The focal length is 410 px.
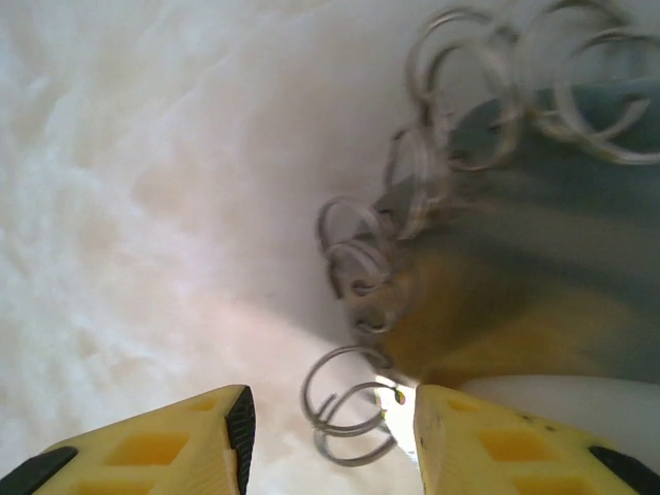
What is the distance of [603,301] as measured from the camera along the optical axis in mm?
74

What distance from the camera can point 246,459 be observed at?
9.0cm

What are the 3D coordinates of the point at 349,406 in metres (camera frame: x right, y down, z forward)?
(0.005, 0.041, 0.108)

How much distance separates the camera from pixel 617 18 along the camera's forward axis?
66 mm

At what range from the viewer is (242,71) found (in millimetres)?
106

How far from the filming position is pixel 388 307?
3.81 inches

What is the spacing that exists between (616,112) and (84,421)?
0.749 ft

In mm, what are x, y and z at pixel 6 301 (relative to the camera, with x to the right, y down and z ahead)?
(-168, 26, 208)

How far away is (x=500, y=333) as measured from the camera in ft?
0.277

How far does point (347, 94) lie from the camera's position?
9.2cm

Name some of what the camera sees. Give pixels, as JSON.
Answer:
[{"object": "keyring", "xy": [361, 268]}]

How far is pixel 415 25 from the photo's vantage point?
0.082 metres

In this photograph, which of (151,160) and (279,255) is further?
(151,160)

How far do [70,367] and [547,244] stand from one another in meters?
0.202

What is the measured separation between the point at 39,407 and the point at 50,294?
0.073 metres

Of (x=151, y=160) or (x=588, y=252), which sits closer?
(x=588, y=252)

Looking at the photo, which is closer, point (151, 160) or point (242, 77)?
point (242, 77)
